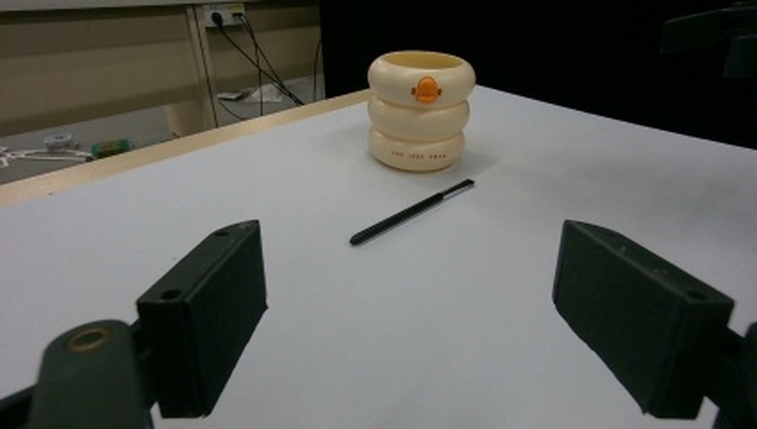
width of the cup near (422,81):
9.6 cm.
